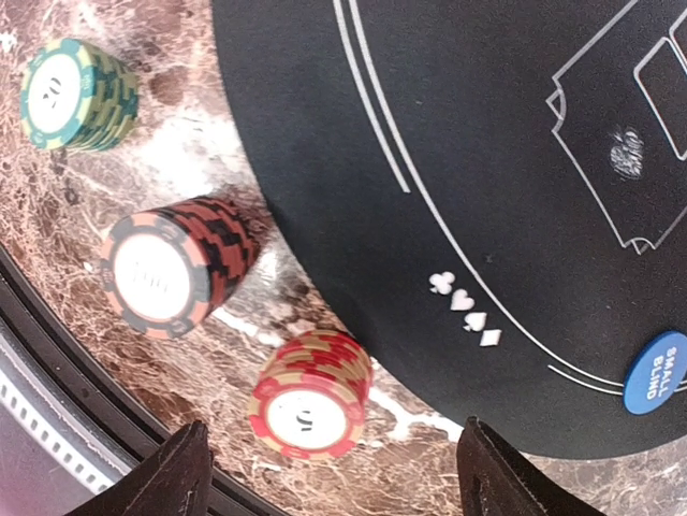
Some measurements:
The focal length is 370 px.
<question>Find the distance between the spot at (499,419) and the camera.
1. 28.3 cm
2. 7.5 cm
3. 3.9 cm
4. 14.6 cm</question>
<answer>4</answer>
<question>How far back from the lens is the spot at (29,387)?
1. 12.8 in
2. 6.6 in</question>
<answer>2</answer>
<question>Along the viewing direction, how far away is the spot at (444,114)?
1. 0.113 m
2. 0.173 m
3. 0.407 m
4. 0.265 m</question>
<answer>1</answer>
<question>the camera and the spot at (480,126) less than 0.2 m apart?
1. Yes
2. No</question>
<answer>1</answer>
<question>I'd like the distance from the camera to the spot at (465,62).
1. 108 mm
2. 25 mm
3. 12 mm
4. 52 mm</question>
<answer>1</answer>
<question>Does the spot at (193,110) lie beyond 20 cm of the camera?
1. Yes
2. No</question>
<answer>2</answer>
